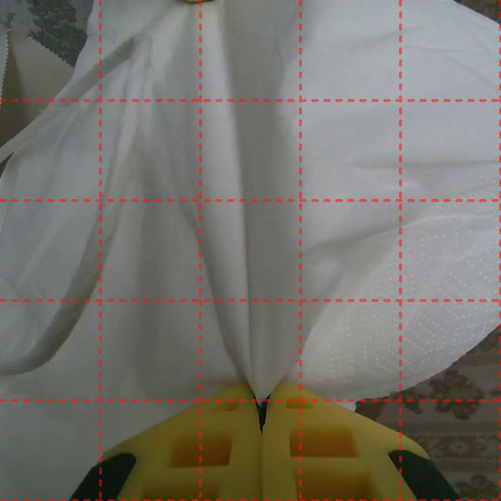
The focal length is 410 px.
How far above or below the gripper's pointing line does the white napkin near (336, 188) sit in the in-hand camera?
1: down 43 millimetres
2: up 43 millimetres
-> 2
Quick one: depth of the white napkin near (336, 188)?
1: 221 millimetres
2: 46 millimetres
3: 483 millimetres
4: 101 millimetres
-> 4
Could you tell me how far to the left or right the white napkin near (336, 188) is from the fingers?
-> right 19 millimetres
